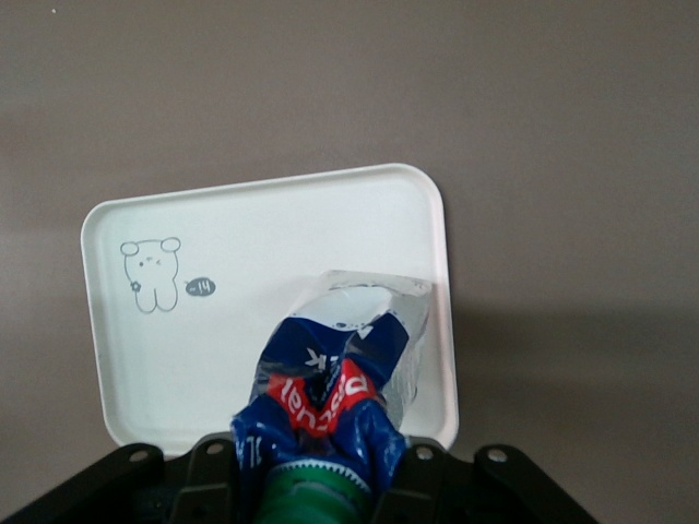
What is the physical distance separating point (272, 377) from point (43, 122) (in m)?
0.395

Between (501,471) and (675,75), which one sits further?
(675,75)

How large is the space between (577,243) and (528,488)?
0.758ft

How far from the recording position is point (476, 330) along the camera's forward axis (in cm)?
30.7

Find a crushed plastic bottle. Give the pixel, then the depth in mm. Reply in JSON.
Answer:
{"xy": [329, 377], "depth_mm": 126}

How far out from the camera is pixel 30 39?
37.4 centimetres

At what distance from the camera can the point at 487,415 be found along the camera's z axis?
12.18 inches

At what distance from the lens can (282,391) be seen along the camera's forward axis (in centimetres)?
11.8

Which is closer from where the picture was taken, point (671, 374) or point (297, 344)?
point (297, 344)

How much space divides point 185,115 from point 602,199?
32.2cm

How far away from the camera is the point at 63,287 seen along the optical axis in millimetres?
385

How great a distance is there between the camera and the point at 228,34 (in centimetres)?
33.3

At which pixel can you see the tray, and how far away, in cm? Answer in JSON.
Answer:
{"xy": [220, 340], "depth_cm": 35.2}

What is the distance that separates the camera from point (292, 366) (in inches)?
5.05

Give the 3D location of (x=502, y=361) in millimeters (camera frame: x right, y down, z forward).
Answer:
(109, 71, 304)

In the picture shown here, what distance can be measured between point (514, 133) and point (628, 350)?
0.168m

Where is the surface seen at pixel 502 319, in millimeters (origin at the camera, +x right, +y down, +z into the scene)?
(108, 40, 302)

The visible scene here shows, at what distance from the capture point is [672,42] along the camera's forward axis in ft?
0.877

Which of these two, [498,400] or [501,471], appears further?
[498,400]
